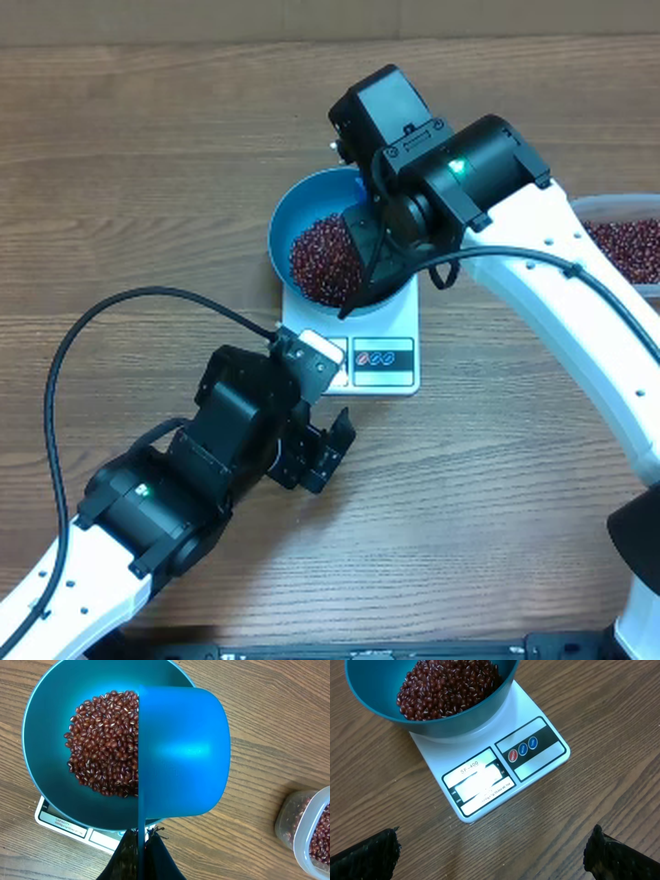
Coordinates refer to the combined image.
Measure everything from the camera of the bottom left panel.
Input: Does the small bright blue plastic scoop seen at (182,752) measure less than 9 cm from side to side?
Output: Yes
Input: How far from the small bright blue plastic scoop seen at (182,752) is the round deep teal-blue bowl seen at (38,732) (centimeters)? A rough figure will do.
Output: Roughly 15 cm
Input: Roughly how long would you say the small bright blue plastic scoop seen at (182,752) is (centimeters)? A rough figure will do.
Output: Roughly 7 cm
